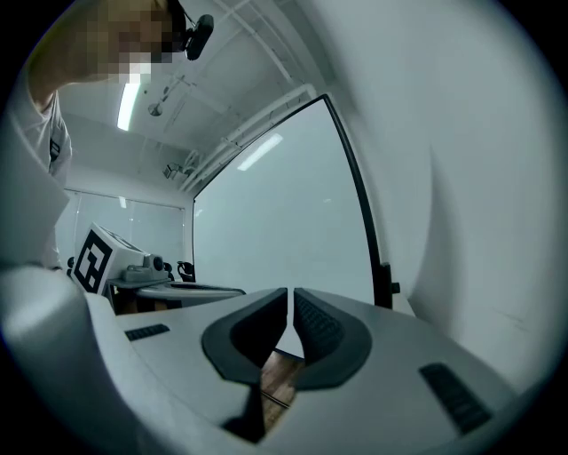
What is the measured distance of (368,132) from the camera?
3.488ft

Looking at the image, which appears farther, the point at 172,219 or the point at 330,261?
the point at 172,219

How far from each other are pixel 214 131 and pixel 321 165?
9.002 feet

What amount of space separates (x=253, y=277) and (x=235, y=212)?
29.9 cm

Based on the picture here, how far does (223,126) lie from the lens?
201.3 centimetres

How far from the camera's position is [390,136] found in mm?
825

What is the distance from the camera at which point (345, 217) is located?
319mm

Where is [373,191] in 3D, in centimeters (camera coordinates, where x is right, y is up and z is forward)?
(80.0, 29.1, 107.5)

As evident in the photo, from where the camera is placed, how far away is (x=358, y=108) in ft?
3.639

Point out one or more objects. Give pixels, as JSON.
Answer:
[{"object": "lit strip light", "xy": [131, 95]}]

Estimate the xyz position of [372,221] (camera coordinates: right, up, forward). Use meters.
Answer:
(0.201, 0.004, 0.277)

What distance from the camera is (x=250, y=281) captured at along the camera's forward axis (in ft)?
1.729

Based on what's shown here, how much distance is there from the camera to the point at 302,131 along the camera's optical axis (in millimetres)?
396

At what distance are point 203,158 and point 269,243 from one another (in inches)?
99.78

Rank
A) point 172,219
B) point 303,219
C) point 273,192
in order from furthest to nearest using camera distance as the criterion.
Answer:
point 172,219 > point 273,192 > point 303,219

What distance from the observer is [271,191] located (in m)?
0.468

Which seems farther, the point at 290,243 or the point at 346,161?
the point at 290,243

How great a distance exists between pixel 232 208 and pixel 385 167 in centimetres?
127.6
